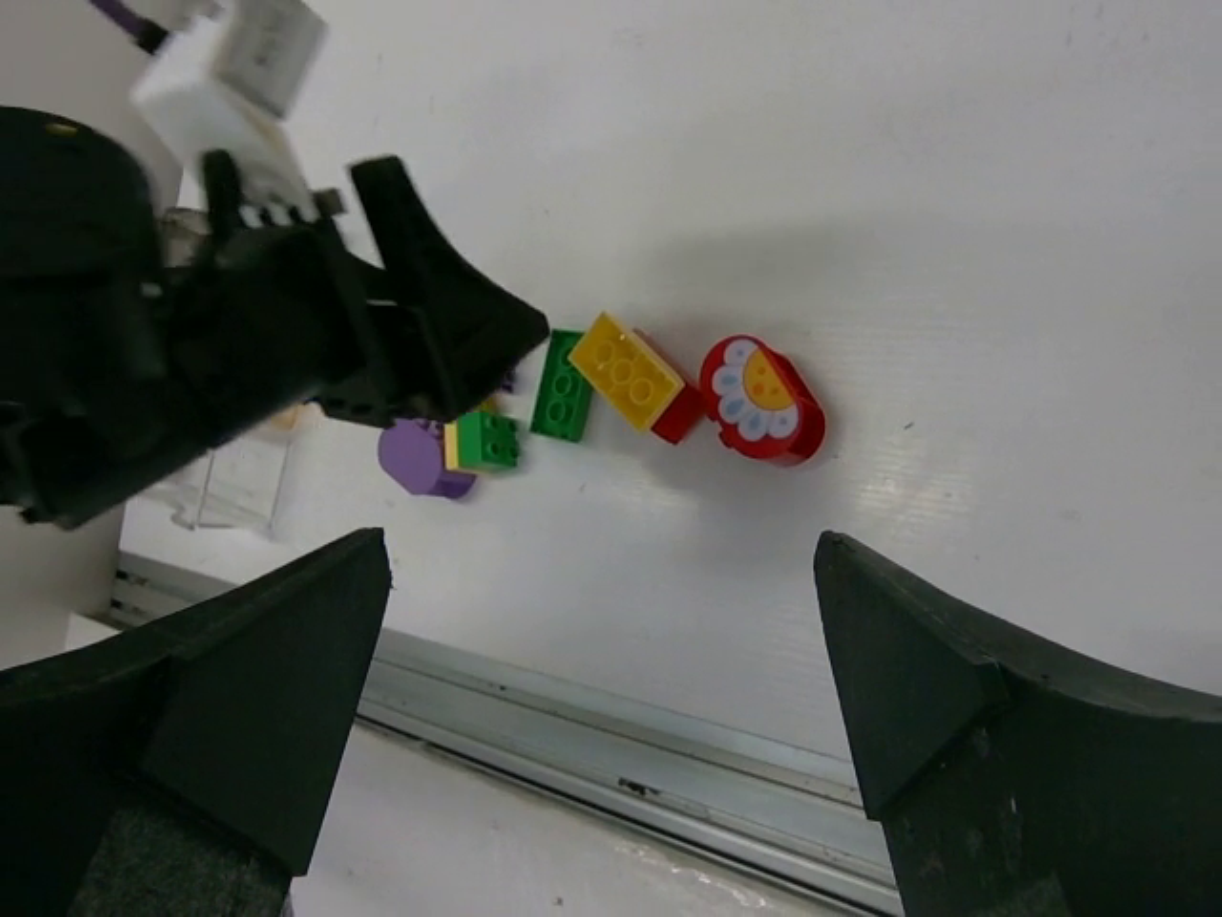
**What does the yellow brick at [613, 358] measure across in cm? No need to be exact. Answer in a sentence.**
My estimate is 3 cm.

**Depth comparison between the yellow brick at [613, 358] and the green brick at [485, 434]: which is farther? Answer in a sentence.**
The green brick sits farther back.

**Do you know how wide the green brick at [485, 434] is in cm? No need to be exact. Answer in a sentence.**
It measures about 3 cm.

